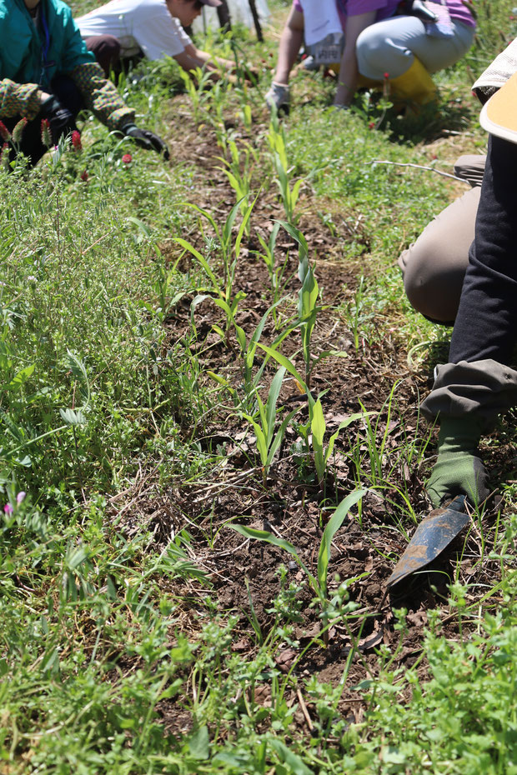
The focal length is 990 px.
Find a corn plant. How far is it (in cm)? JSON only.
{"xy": [304, 297], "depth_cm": 165.8}
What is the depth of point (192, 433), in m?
1.62
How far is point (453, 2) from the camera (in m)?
2.95
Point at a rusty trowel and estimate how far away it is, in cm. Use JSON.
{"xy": [431, 539], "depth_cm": 143.3}
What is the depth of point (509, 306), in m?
1.54
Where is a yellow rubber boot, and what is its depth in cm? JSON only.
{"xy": [414, 85], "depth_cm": 298.5}
